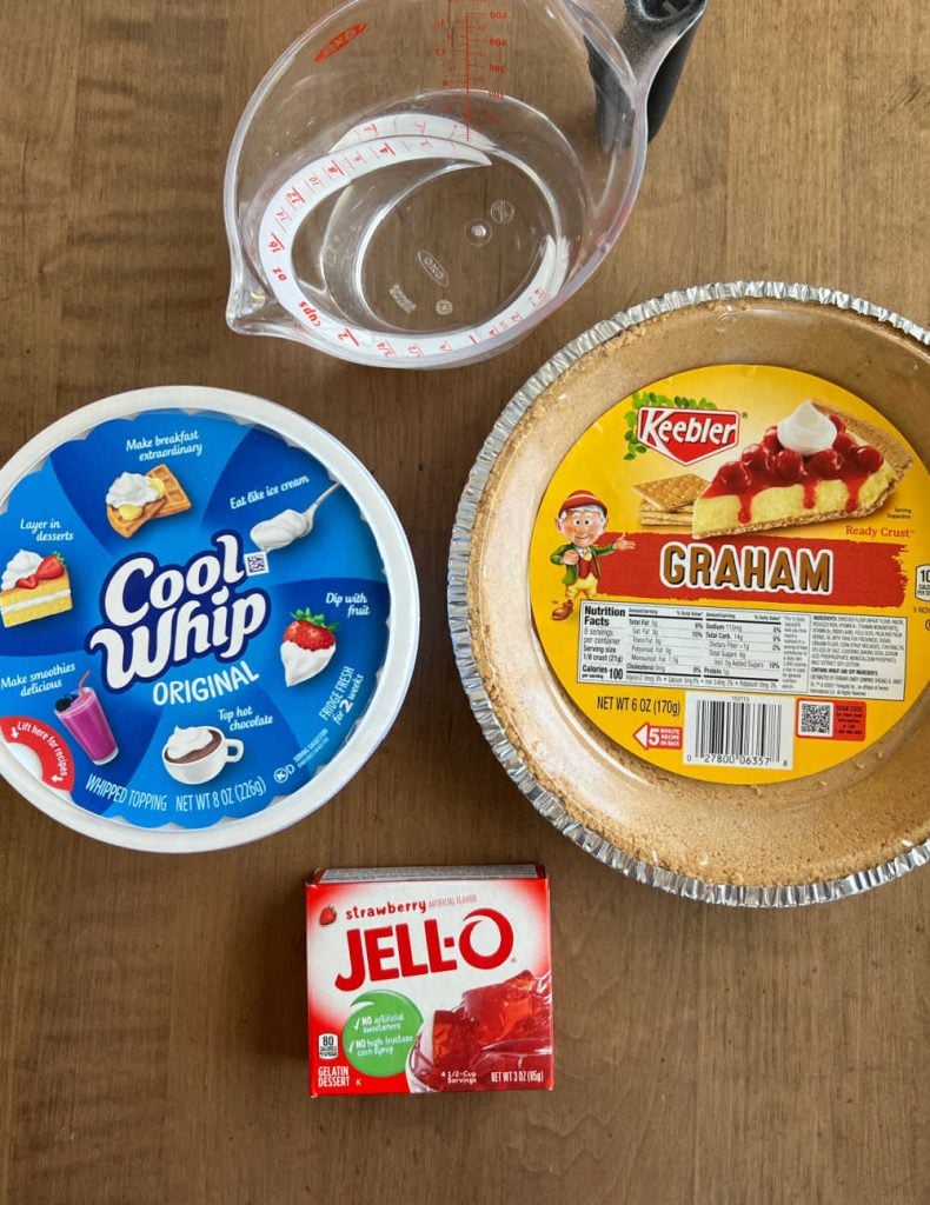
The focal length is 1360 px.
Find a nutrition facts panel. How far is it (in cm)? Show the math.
Pixel: (742, 650)
Opposite edges: (578, 640), (903, 659)
Apparent size = sqrt((903 - 578)^2 + (659 - 640)^2) = 326 px
True size: about 11.6 cm
Depth = focal length * true size / apparent size = 1360 * 11.6 / 326 = 48.4 cm
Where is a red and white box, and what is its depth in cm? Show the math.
Pixel: (430, 982)
Opposite edges: (306, 986), (550, 973)
Apparent size = sqrt((550 - 306)^2 + (986 - 973)^2) = 244 px
True size: about 8.4 cm
Depth = focal length * true size / apparent size = 1360 * 8.4 / 244 = 46.8 cm
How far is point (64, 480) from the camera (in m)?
0.460
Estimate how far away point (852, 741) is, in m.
0.482
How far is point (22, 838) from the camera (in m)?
0.494
